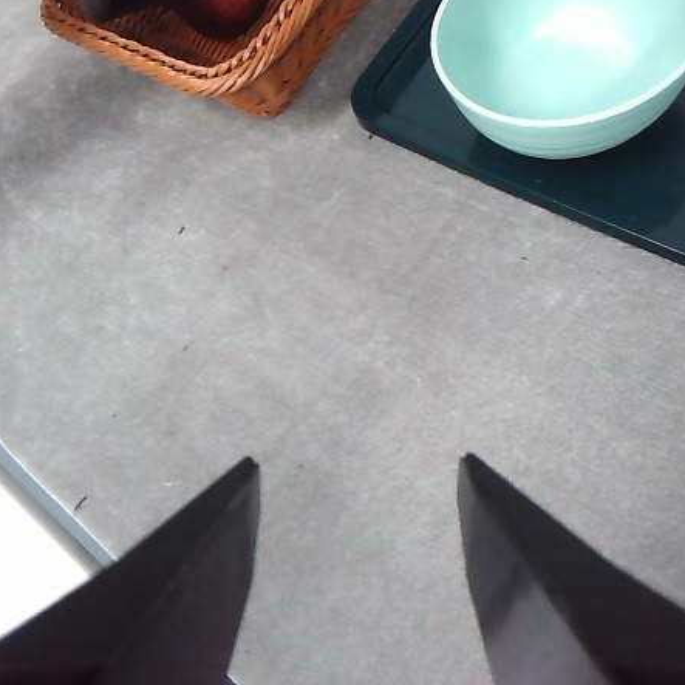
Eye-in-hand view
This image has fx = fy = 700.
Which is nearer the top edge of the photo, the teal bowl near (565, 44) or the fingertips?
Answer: The teal bowl near (565, 44)
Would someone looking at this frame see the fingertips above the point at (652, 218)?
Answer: No
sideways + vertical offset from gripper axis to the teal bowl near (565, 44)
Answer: Right by 10.8 centimetres; up by 7.0 centimetres
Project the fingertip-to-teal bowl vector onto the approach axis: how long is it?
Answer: 28.5 centimetres
